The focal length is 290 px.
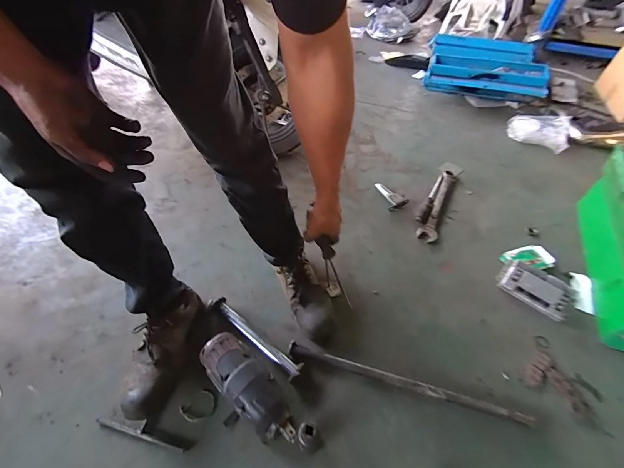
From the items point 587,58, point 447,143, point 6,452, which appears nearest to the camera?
point 6,452

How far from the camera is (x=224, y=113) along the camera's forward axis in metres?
0.399

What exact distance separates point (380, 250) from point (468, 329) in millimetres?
313

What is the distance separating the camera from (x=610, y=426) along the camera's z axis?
1.956ft

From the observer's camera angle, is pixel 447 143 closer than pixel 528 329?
No

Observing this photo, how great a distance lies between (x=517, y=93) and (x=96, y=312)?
1880mm

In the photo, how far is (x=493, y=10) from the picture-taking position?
1.802 m

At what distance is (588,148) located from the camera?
114.4cm

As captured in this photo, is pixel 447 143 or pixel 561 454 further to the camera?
pixel 447 143

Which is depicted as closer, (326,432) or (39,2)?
(39,2)

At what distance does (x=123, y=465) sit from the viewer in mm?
545

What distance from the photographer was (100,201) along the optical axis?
0.451 m

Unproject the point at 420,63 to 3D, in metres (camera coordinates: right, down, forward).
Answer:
(0.671, -1.051, 1.797)

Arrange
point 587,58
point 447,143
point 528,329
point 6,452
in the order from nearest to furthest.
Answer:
point 6,452, point 528,329, point 447,143, point 587,58

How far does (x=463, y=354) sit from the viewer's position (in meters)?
0.687

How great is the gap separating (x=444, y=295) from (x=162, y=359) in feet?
2.306

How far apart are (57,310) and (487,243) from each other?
121.2 cm

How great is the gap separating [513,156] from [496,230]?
0.525 metres

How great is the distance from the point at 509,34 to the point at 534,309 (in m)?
2.285

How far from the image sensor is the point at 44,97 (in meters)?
0.311

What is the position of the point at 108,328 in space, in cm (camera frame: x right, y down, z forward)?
(-50.1, 23.4, 71.9)

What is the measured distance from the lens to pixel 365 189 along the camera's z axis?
107.1 cm

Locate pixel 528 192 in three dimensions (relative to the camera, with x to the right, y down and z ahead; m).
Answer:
(0.805, -0.155, 1.084)
